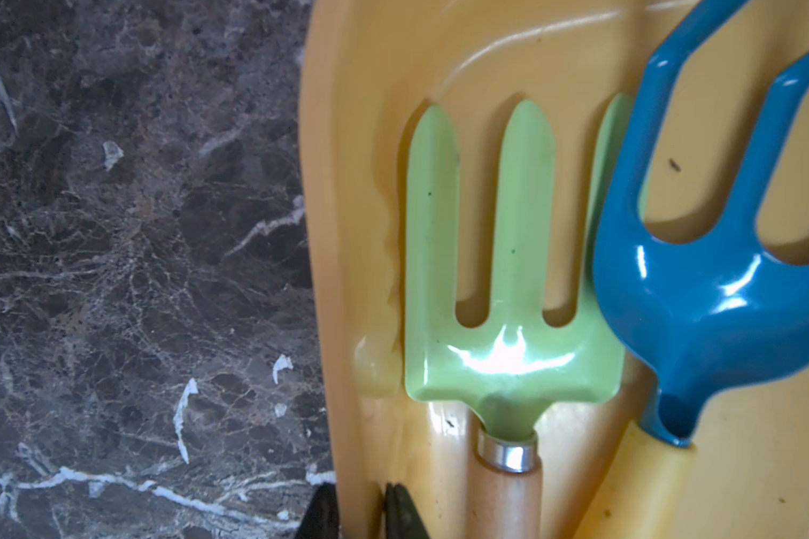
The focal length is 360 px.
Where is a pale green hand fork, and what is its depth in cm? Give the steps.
Pixel: (511, 364)
Opposite edges: (405, 360), (623, 360)
Size in pixels = 623 - 405 = 218 px
True size ≈ 7.1 cm
Distance = focal length · true size / size in pixels = 360 · 7.1 / 218 = 11.7 cm
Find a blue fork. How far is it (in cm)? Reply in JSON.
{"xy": [729, 318], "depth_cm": 10.4}
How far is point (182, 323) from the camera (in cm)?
15.1
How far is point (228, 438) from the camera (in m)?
0.161
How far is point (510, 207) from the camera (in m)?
0.112
